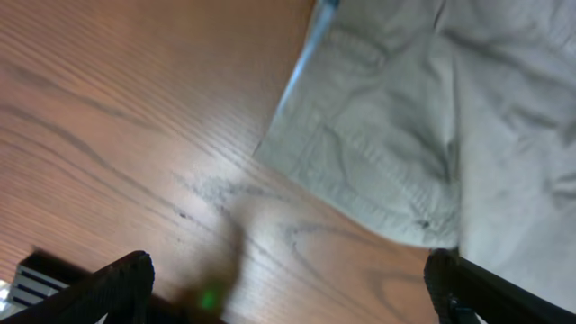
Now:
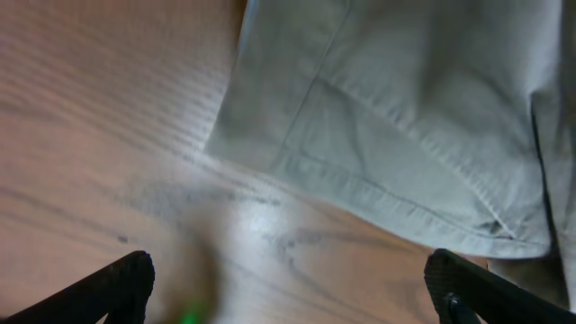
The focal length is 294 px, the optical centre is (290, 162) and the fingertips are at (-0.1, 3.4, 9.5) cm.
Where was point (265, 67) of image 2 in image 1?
[294, 114]
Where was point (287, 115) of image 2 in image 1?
[302, 142]
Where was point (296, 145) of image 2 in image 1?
[306, 160]
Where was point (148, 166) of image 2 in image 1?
[211, 166]
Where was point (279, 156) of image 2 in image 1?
[295, 166]
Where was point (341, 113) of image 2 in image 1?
[333, 144]
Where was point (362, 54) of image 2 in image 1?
[347, 112]
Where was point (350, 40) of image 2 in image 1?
[340, 105]
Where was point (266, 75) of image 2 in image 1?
[294, 118]
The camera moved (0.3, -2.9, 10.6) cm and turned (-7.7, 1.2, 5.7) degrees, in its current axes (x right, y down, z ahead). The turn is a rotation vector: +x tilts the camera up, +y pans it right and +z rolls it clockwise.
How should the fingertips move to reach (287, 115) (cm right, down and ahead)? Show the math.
Match in image 1: (302, 142)
Lens distortion: small
Without the rotation = (302, 142) rotated by (7.7, -1.2, -5.7) degrees = (292, 101)
Disparity in y = 101 - 115 = -14 px
Pixels from centre = 101 - 162 = -61 px
Depth = (focal length * move down - pixels from centre * move ahead) / disparity = (294 * (-2.9) - (-61) * 10.6) / (-14) = (-852.6 - (-646.6)) / (-14) = -206 / (-14) = 14.7 cm
Right of the camera = (x - centre x) * depth / focal length = (287 - 290) * 14.7 / 294 = -0.1 cm
Down from the camera = (y - centre y) * depth / focal length = (115 - 162) * 14.7 / 294 = -2.4 cm
From the fingertips = (right, down, depth) - fingertips = (-0.1, -2.4, 14.7) - (-0.1, 3.4, 9.5) = (0.0, -5.8, 5.2) cm
Would the fingertips close on that exact spot? no
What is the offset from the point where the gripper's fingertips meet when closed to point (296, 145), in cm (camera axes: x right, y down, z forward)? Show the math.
Match in image 1: (306, 160)
Lens distortion: small
Without the rotation = (306, 160) rotated by (7.7, -1.2, -5.7) degrees = (298, 119)
Disparity in y = 119 - 145 = -26 px
Pixels from centre = 119 - 162 = -43 px
Depth = (focal length * move down - pixels from centre * move ahead) / disparity = (294 * (-2.9) - (-43) * 10.6) / (-26) = (-852.6 - (-455.8)) / (-26) = -396.8 / (-26) = 15.3 cm
Right of the camera = (x - centre x) * depth / focal length = (296 - 290) * 15.3 / 294 = 0.3 cm
Down from the camera = (y - centre y) * depth / focal length = (145 - 162) * 15.3 / 294 = -0.9 cm
From the fingertips = (right, down, depth) - fingertips = (0.3, -0.9, 15.3) - (-0.1, 3.4, 9.5) = (0.4, -4.3, 5.8) cm
Would the fingertips close on that exact spot? no
